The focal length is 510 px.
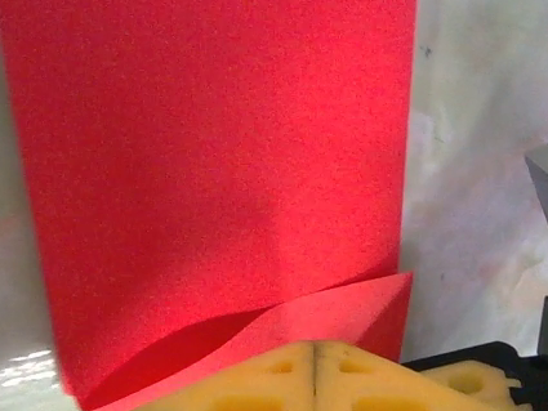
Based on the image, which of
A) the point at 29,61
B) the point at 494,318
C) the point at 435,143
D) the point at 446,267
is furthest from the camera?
the point at 494,318

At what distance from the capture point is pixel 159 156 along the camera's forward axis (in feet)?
0.345

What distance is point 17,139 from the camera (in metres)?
0.090

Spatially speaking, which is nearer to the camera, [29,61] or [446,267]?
[29,61]

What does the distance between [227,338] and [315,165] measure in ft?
0.158

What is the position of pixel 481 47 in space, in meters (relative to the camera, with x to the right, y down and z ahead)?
(0.069, -0.053, 0.161)

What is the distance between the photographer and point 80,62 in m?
0.092

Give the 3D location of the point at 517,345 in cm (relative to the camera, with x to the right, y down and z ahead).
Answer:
(11.3, 6.5, 23.1)

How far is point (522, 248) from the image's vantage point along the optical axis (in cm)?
21.1

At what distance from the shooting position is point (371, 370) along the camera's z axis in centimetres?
7.8

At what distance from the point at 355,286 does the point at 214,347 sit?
0.046m

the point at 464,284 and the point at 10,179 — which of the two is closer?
the point at 10,179

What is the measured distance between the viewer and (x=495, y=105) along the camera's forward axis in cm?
17.4

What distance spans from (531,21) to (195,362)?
0.533ft

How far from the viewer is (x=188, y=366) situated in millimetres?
123

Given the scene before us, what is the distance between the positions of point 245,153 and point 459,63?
84 millimetres

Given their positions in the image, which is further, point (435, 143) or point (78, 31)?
point (435, 143)

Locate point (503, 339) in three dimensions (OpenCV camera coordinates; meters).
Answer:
(0.102, 0.060, 0.221)

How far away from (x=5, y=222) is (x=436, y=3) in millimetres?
124

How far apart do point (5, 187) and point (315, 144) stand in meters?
0.070

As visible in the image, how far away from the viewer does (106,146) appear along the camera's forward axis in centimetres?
9.8

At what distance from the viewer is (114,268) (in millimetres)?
106

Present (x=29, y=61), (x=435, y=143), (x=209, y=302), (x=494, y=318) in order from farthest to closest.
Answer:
(x=494, y=318) → (x=435, y=143) → (x=209, y=302) → (x=29, y=61)
